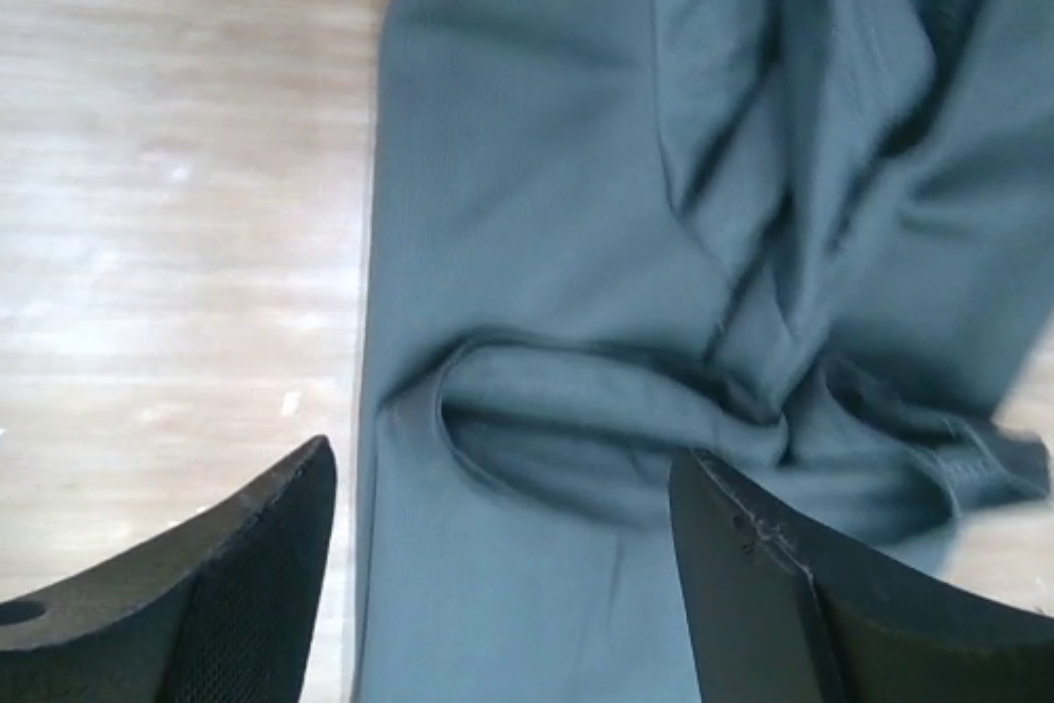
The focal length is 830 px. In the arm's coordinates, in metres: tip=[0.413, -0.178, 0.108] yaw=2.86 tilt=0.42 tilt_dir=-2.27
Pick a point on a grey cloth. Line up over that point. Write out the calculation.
Grey cloth: at (763, 131)
Going straight down, the gripper lands at: (454, 267)
Error right in the image ≈ 0.078 m
Error up in the image ≈ 0.036 m
Image right, in the arm's axes = (cos(yaw), sin(yaw)) = (cos(2.86), sin(2.86)) = (-0.961, 0.278)
Image up, in the arm's axes = (-sin(yaw), cos(yaw)) = (-0.278, -0.961)
Move = error right × image right + error up × image up = 0.078 × (-0.961, 0.278) + 0.036 × (-0.278, -0.961) = (-0.085, -0.013) m
Goal = tip + move = (0.413, -0.178) + (-0.085, -0.013) = (0.328, -0.191) m
Length of the move = √((-0.085)² + (-0.013)²) = 0.086 m
Lined up already (within 0.02 m)? 0.086 ≥ 0.02, so no
